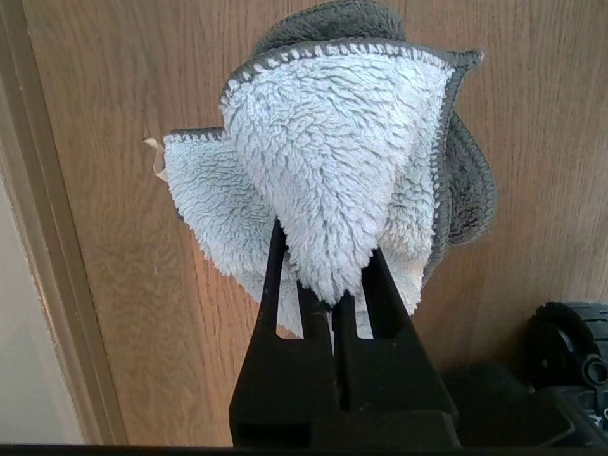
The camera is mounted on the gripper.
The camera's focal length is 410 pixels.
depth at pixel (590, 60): 42.7 centimeters.
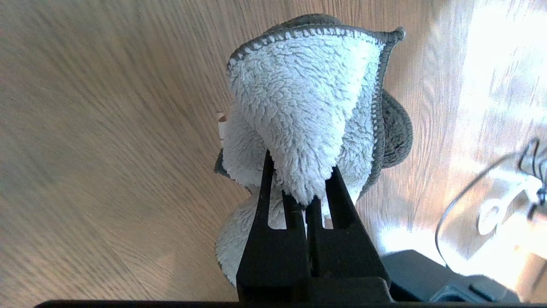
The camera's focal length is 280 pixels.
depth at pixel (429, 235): 65.6 centimeters.
